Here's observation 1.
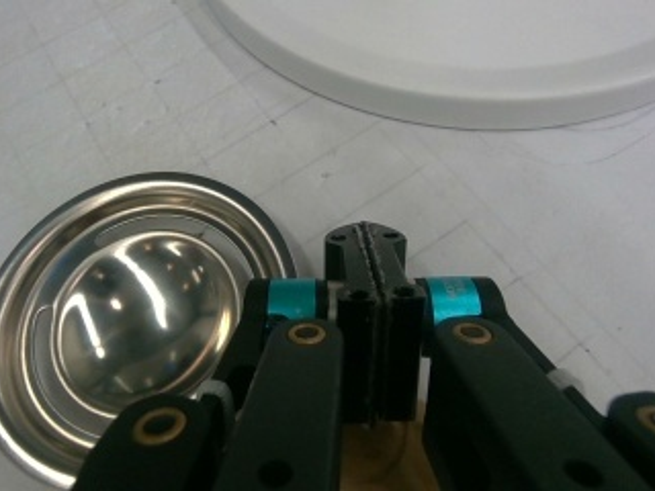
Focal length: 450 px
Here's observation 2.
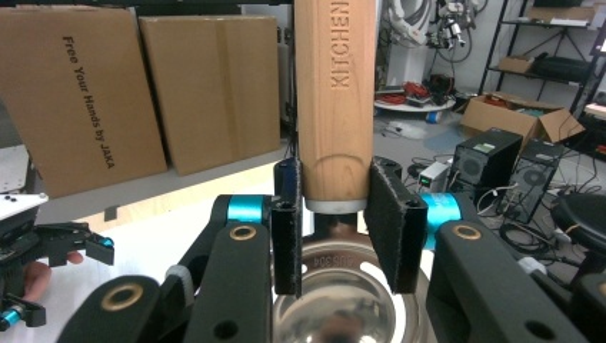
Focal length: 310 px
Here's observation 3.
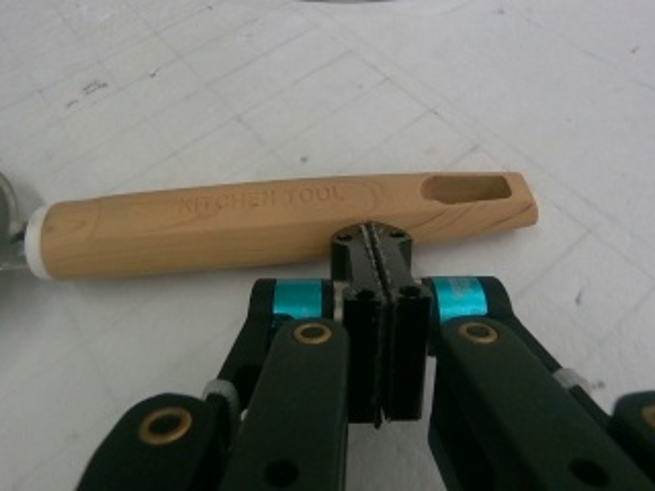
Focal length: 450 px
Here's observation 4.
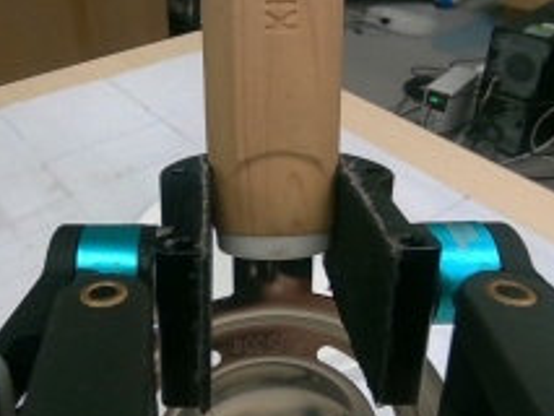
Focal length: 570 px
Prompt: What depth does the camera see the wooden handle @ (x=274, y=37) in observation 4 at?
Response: approximately 9.6 centimeters

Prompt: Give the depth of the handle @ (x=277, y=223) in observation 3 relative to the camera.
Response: approximately 10.4 centimeters

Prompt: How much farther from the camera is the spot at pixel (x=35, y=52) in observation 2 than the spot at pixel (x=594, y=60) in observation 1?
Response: 127.9 centimeters

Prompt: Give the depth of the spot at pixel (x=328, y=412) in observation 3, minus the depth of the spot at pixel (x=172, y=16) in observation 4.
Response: -224.8 centimeters

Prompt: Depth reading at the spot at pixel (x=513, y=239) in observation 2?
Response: approximately 144.1 centimeters

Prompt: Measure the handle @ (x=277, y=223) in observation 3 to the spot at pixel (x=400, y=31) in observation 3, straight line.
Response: approximately 9.9 centimeters

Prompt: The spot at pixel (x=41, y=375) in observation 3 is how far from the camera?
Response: approximately 10.5 centimeters

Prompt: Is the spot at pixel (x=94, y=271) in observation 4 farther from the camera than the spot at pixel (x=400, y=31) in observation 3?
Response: no

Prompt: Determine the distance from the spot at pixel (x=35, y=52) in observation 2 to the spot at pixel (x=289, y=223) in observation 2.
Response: approximately 186.6 centimeters

